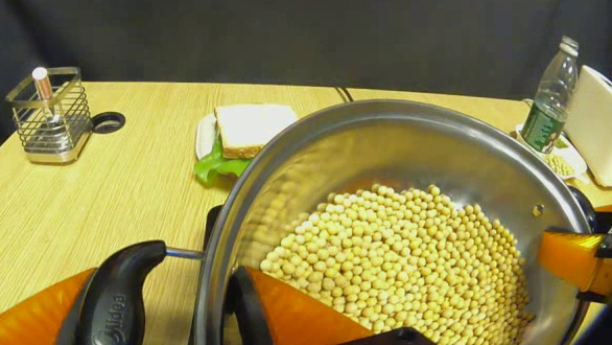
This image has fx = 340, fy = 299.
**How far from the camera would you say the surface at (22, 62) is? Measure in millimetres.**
479

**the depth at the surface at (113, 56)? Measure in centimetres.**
52.2

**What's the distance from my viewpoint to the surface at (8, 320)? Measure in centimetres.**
7.0

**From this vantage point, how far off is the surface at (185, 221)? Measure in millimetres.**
316

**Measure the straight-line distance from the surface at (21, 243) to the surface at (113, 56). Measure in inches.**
17.7

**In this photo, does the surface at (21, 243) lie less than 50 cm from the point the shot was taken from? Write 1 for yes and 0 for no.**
1

